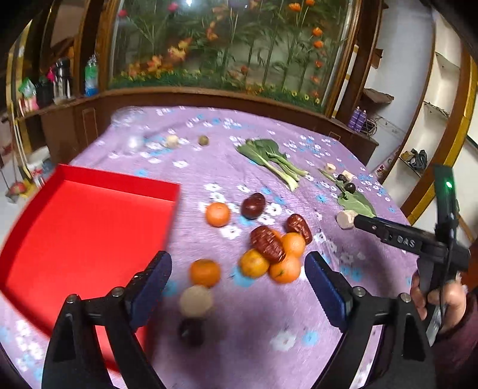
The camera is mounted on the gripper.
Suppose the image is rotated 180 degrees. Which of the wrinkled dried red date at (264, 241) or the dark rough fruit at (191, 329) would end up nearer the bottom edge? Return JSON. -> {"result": "the wrinkled dried red date"}
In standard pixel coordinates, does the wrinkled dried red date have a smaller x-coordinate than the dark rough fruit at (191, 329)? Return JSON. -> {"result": "no"}
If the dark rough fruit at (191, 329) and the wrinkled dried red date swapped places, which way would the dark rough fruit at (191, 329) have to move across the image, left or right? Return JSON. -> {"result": "right"}
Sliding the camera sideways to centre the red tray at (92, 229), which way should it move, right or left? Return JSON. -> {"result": "left"}
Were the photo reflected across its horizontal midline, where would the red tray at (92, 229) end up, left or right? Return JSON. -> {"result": "left"}
